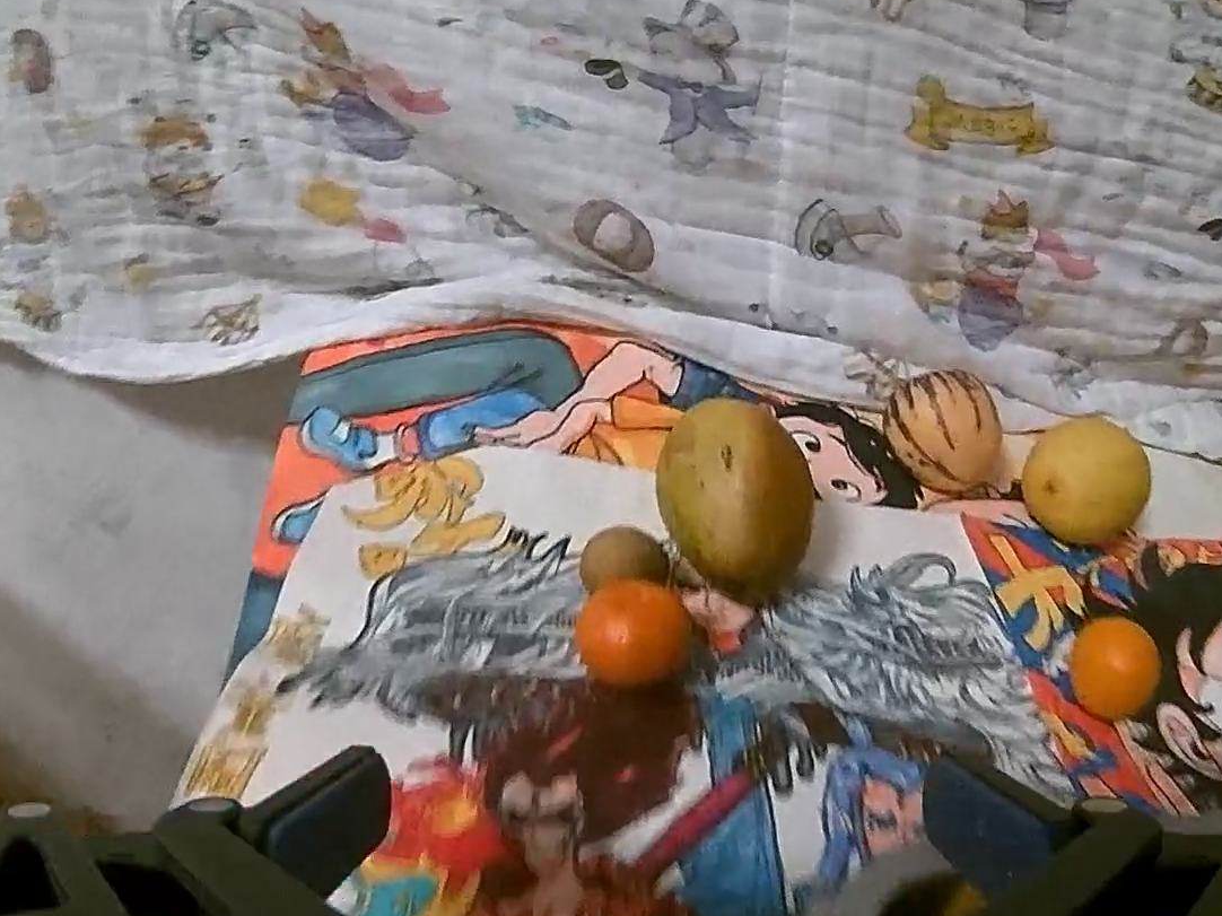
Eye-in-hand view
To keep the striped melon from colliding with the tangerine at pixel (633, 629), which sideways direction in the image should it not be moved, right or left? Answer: Left.
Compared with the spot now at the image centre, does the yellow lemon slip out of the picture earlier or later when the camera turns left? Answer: Earlier.
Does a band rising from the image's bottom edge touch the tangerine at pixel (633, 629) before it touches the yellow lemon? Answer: Yes.
